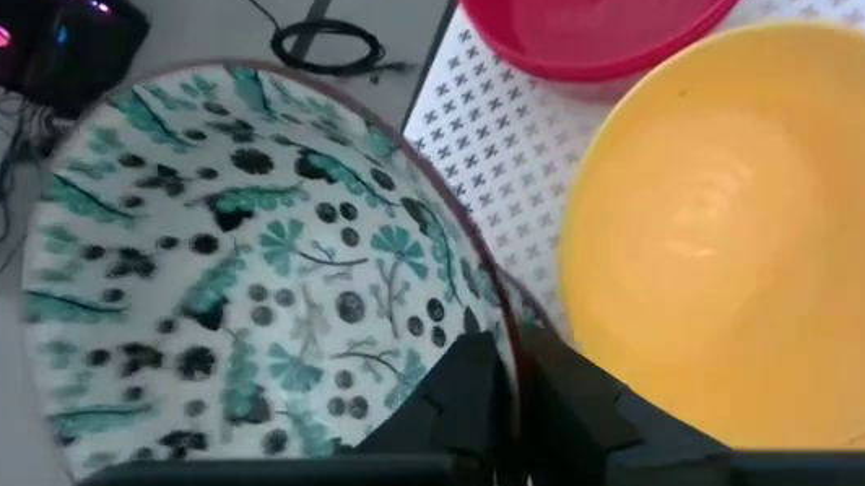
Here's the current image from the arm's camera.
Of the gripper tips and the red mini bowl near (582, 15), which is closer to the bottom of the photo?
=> The gripper tips
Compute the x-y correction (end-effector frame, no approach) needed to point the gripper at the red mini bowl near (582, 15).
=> 5.5 centimeters right, then 7.5 centimeters up
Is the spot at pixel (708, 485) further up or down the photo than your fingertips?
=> Down
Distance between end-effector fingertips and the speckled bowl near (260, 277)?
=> About 9.5 centimeters
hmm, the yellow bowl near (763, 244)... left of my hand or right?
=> Right
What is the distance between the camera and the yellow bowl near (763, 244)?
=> About 20.8 centimeters
